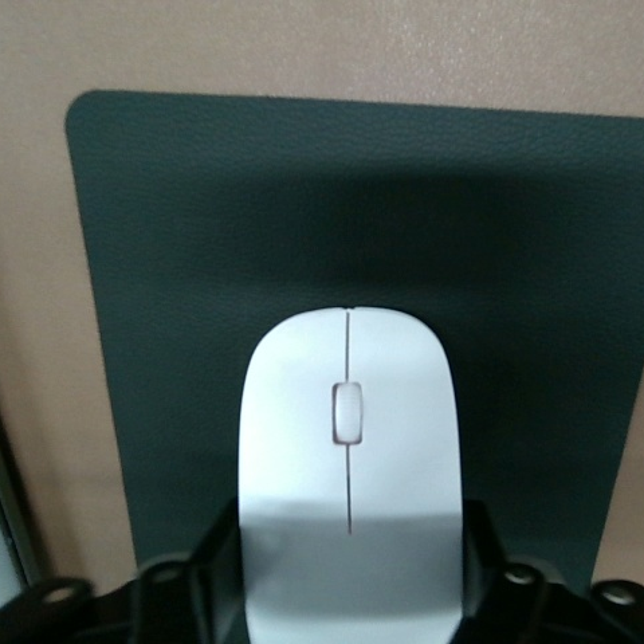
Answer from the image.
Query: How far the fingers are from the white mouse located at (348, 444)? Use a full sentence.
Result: The distance from the fingertips to the white mouse located at (348, 444) is 1.6 in.
